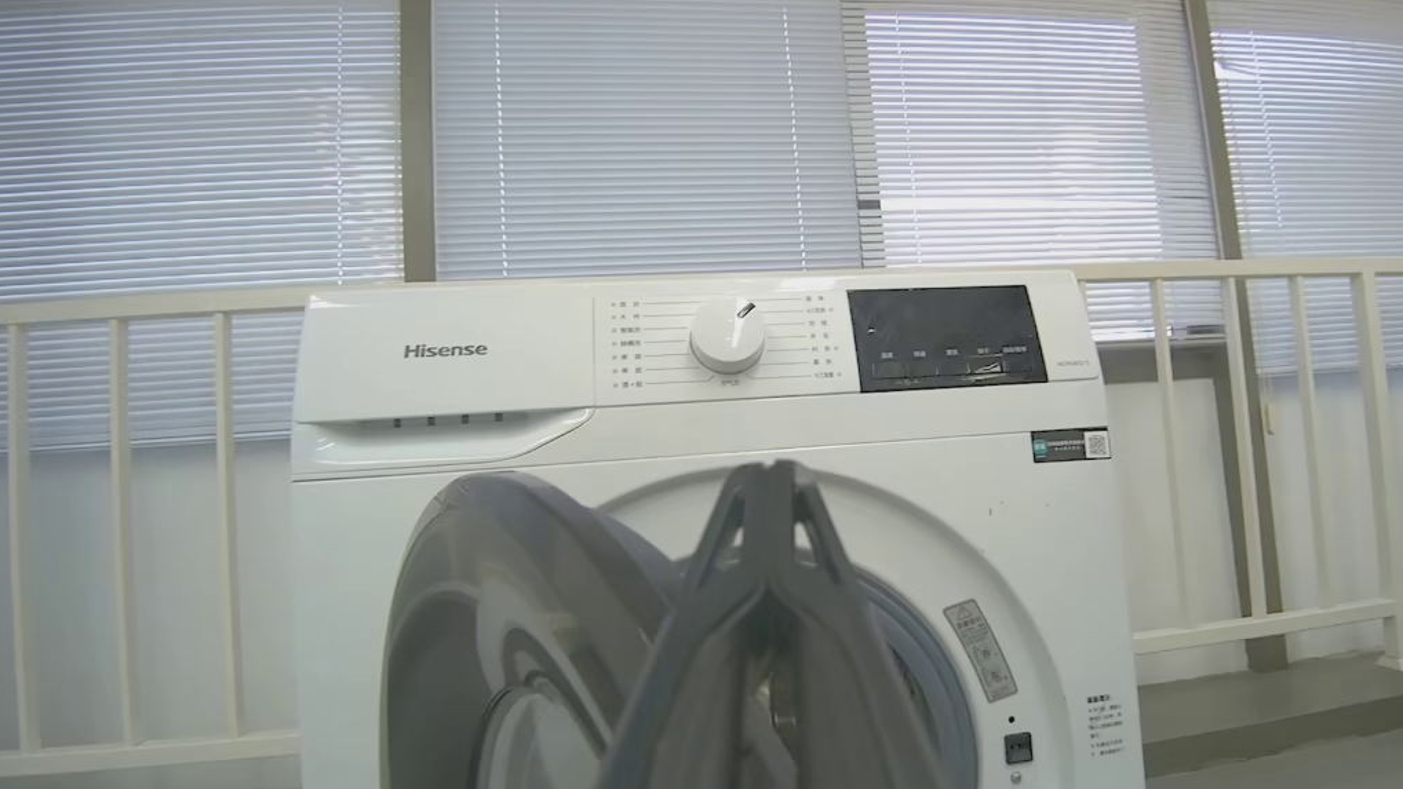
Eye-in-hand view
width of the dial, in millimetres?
Roughly 54 millimeters

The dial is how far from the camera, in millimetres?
Roughly 479 millimeters

